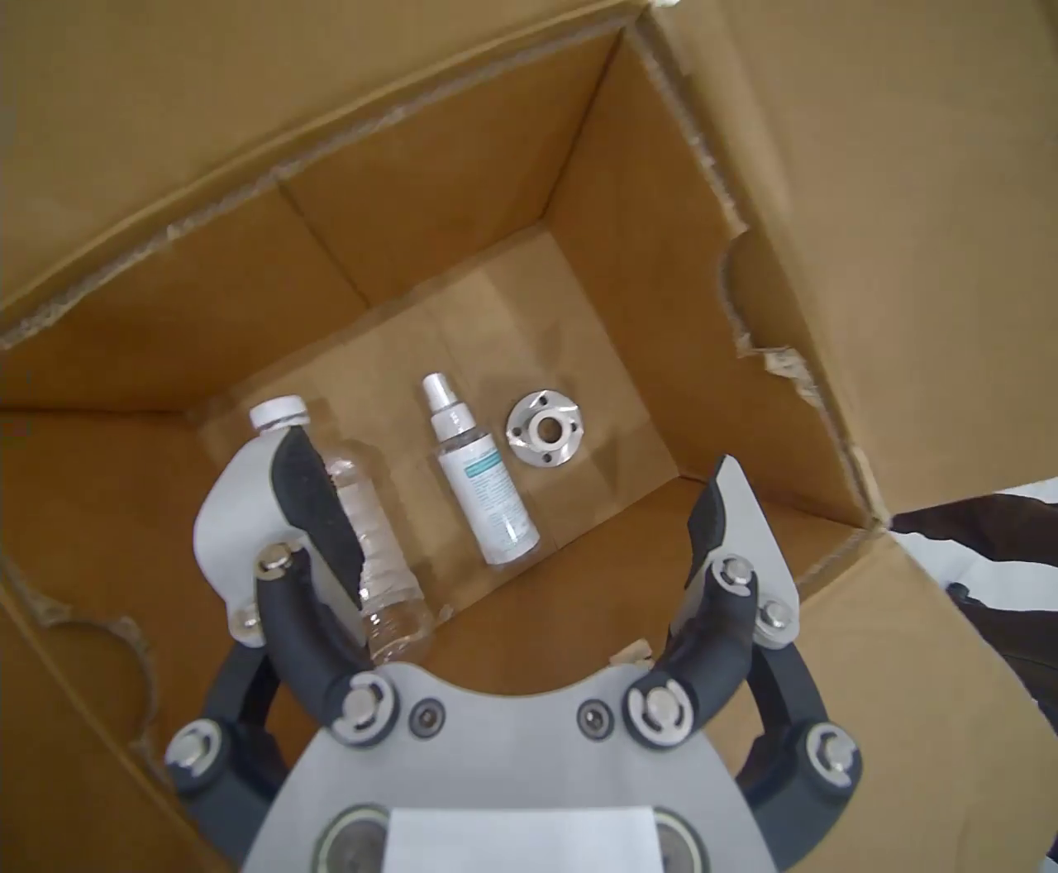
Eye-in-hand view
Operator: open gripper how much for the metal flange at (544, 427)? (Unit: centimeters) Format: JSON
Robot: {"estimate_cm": 5.6}
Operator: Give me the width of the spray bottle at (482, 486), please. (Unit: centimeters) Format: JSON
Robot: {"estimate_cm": 3.8}
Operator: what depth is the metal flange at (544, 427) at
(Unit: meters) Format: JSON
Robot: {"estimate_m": 0.288}
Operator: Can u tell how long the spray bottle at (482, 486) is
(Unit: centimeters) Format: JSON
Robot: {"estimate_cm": 13.4}
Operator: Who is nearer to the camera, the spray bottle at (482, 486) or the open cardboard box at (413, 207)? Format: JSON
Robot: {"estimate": "open cardboard box"}
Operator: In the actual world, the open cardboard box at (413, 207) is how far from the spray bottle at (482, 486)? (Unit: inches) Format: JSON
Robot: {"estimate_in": 6.2}
